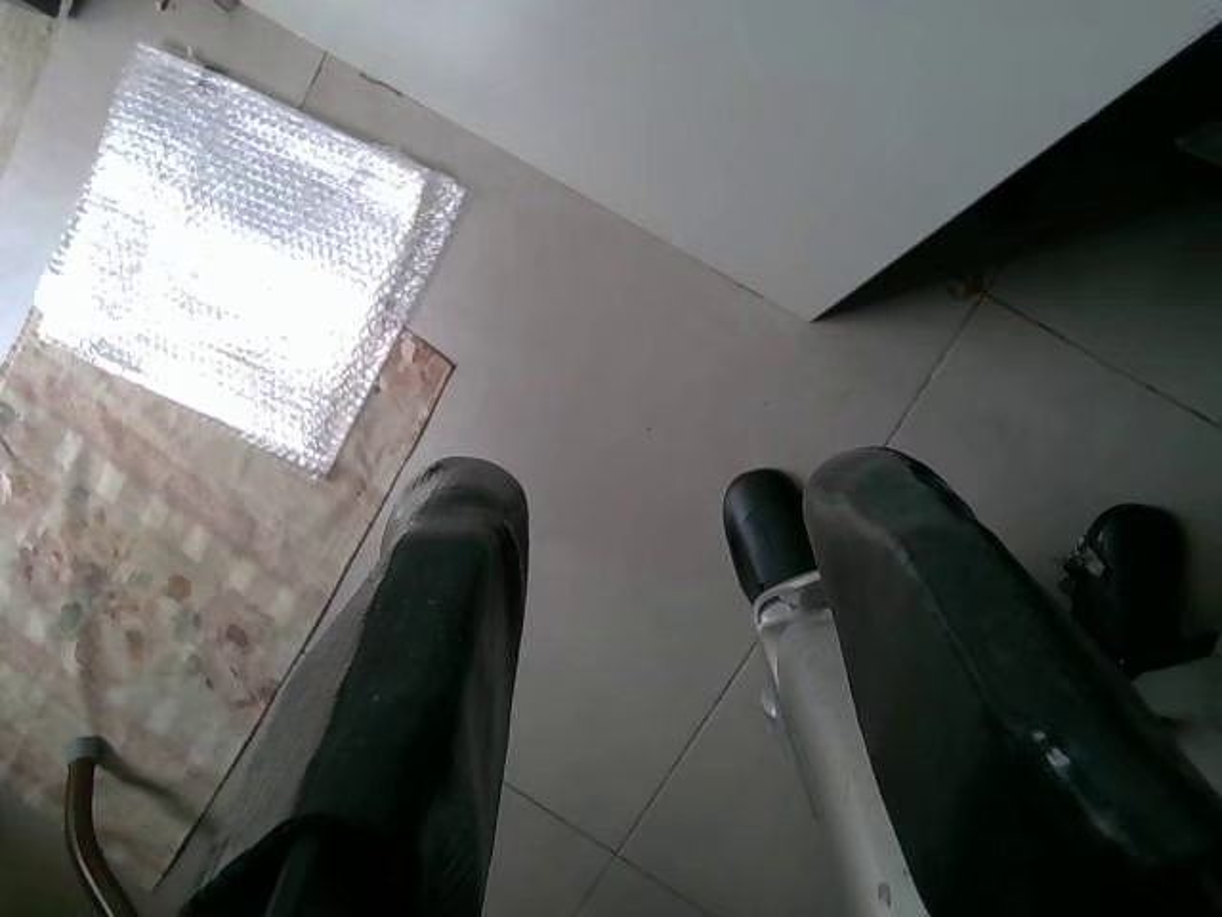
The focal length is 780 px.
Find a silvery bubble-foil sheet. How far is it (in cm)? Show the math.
Pixel: (249, 266)
Opposite edges: (165, 397), (305, 116)
Apparent size = sqrt((305 - 165)**2 + (397 - 116)**2) = 314 px
Actual size ~ 29.0 cm
Distance from the camera = focal length * actual size / apparent size = 780 * 29.0 / 314 = 72.0 cm
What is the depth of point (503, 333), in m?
0.681
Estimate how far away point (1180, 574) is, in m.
0.622
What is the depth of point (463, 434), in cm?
69.6
